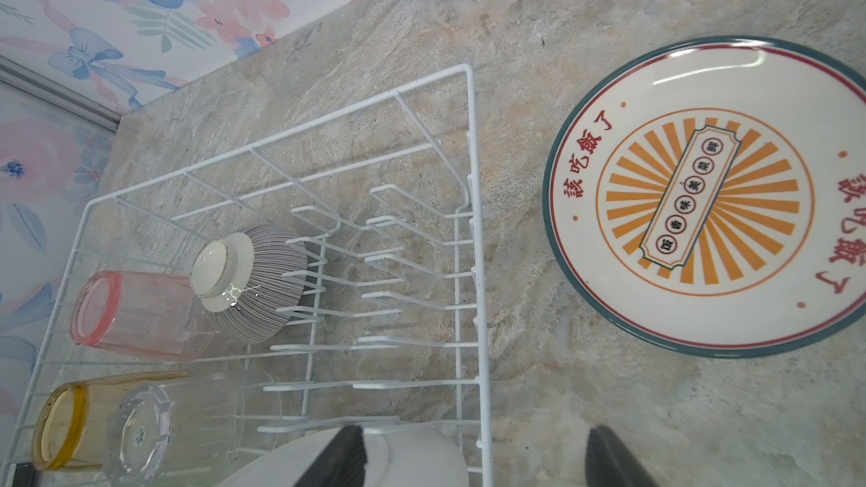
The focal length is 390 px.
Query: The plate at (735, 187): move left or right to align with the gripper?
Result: left
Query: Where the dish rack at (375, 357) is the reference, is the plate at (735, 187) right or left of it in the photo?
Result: right
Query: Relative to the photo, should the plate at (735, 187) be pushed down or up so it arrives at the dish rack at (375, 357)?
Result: down
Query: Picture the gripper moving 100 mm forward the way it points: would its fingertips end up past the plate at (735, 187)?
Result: no
